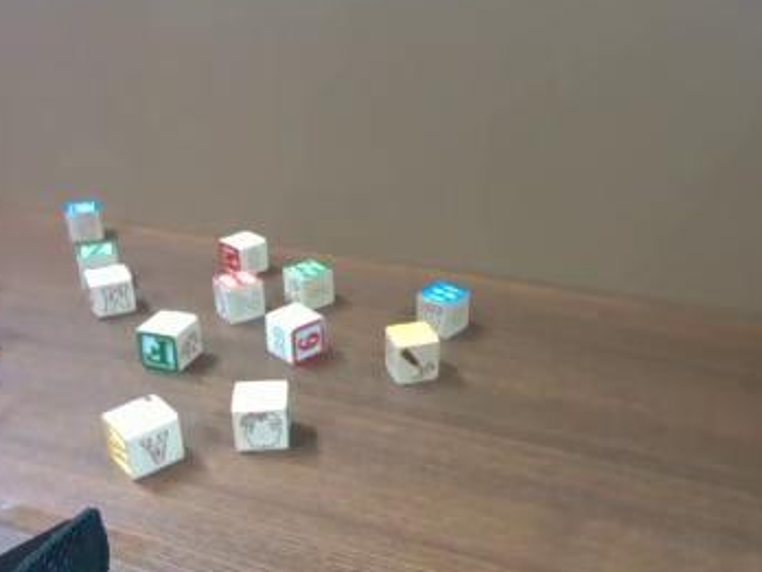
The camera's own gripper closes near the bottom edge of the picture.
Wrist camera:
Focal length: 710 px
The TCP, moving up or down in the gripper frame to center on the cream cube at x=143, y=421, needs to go 15.0 centimeters down.
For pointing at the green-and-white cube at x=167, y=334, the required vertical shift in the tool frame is down.
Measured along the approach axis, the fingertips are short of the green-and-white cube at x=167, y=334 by 34.9 centimeters.
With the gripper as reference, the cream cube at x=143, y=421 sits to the left.
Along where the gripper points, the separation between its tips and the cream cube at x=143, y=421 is 24.8 centimeters.
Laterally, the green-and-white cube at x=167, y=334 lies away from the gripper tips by 19.3 centimeters left.
